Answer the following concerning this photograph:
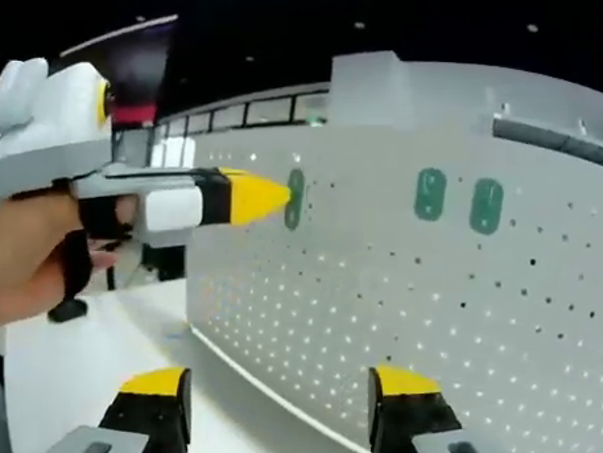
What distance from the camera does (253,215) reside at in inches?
6.62

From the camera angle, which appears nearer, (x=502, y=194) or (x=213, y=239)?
(x=502, y=194)

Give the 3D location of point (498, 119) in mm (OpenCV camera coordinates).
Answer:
(1440, -787, 1556)

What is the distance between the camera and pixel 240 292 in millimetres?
390

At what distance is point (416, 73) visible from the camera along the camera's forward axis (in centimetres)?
237.7

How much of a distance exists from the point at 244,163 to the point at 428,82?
2723mm

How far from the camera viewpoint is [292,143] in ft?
1.044

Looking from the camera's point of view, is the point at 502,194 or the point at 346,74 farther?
the point at 346,74

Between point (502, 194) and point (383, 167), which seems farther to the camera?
point (383, 167)

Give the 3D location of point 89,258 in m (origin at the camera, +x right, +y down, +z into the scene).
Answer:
(-0.145, 0.020, 0.150)

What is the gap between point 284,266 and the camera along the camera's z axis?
0.336m

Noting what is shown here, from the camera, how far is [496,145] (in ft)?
0.598

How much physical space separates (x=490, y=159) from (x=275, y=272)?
27.1 centimetres

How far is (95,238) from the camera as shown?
0.117 metres

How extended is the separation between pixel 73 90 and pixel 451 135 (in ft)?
0.875

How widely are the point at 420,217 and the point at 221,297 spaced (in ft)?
1.073

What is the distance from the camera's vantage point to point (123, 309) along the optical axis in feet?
1.661

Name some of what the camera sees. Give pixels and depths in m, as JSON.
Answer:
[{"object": "white tabletop", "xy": [103, 362], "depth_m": 0.331}, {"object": "white perforated mounting plate", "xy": [446, 309], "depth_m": 0.215}]
